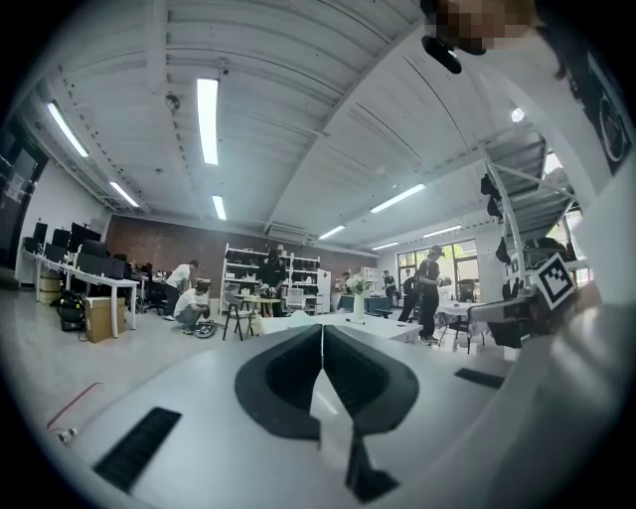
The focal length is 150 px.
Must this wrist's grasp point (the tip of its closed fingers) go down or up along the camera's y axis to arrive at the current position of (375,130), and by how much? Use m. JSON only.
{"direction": "up", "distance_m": 1.658}

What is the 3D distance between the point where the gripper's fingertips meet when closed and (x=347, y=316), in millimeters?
1079

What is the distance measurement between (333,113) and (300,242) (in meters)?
4.257

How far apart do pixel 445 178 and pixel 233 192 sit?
4374 mm

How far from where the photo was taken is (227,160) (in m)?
2.022

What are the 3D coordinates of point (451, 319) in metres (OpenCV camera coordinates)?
(2.188, 1.115, 1.944)

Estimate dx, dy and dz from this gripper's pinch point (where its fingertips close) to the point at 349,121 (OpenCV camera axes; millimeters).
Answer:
(331, -1686, 1377)

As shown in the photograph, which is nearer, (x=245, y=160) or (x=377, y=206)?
(x=245, y=160)

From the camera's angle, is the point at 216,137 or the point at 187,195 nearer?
the point at 216,137

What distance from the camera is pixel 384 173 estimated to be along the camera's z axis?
235.5 cm

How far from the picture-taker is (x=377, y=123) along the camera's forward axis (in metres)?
1.467

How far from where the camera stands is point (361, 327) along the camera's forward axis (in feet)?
2.554

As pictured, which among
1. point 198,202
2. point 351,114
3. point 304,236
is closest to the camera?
point 351,114

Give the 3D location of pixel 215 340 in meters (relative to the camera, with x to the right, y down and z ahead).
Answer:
(-1.698, 1.385, 1.899)

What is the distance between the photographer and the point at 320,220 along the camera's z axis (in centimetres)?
437.0

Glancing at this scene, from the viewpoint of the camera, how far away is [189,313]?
6.369 feet

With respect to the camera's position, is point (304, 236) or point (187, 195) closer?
point (187, 195)

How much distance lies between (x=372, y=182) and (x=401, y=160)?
710mm

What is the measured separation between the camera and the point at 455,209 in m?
3.122

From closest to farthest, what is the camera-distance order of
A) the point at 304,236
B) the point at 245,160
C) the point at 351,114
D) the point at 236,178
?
the point at 351,114, the point at 245,160, the point at 236,178, the point at 304,236

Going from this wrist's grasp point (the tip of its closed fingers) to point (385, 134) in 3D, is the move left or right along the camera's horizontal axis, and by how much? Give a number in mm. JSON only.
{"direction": "right", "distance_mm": 836}

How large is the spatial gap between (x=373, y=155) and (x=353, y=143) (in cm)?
38.7

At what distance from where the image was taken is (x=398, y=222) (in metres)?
4.210

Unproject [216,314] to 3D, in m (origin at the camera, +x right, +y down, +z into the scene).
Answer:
(-2.909, 1.682, 3.474)

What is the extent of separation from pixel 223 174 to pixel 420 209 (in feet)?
14.878

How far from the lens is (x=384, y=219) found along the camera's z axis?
409.0 cm

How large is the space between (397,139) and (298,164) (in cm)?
150.0
